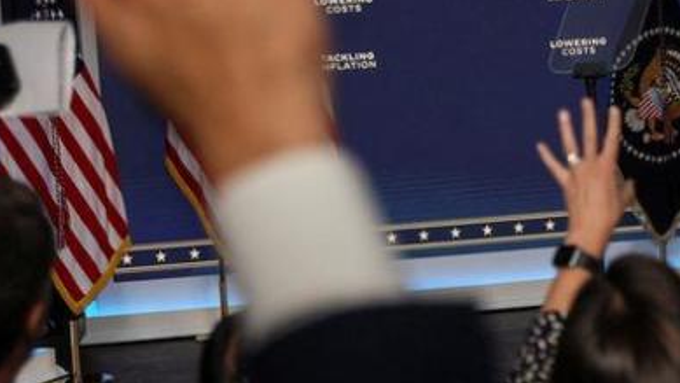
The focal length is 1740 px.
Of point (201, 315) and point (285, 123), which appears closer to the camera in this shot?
point (285, 123)

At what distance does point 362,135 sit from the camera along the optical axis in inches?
359

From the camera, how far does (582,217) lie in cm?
193

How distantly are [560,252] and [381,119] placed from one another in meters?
7.18

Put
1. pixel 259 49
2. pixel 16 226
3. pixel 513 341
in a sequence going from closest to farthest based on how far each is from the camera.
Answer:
pixel 259 49 → pixel 16 226 → pixel 513 341

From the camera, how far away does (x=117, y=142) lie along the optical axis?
898 cm

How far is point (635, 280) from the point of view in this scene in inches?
62.8

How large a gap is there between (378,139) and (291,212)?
8610mm

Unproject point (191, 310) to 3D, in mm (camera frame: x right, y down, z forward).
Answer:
(-767, 617, 9081)

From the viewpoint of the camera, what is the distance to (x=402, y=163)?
9160mm

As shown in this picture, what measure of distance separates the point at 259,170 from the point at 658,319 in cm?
104

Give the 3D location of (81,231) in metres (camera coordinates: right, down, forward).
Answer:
(-1.15, 0.18, 7.86)

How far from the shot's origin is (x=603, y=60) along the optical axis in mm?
4218

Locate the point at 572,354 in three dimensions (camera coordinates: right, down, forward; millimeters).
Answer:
(207, 145, 1538)

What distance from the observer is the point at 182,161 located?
27.6 feet

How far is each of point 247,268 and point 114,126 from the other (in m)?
8.48

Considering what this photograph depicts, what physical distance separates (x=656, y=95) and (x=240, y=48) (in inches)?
333

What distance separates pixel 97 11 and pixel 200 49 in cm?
4

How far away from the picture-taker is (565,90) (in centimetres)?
912

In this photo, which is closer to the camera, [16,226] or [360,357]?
[360,357]

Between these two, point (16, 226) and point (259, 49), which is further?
point (16, 226)

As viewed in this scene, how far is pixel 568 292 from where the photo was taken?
192 cm

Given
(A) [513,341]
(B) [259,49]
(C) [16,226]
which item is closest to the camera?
(B) [259,49]
